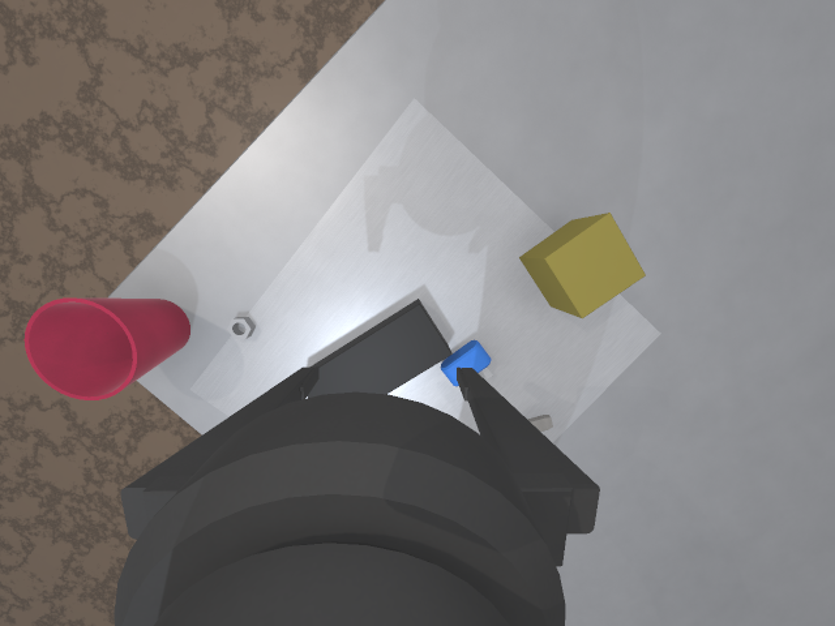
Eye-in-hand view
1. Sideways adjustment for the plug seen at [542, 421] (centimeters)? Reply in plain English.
With respect to the gripper tips, the lateral displacement of the plug seen at [542, 421] is 14.9 cm right.
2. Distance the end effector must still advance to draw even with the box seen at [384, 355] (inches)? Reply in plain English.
Measured along the approach axis, the fingertips are short of the box seen at [384, 355] by 4.3 in.
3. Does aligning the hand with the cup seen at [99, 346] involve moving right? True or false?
false
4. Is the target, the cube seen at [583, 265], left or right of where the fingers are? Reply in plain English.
The lateral correction needed for the cube seen at [583, 265] is to the right.
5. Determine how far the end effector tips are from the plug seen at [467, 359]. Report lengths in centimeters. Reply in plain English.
Right now, the plug seen at [467, 359] is 14.0 cm from the gripper tips.
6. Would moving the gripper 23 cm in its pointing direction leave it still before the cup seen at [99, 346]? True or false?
false
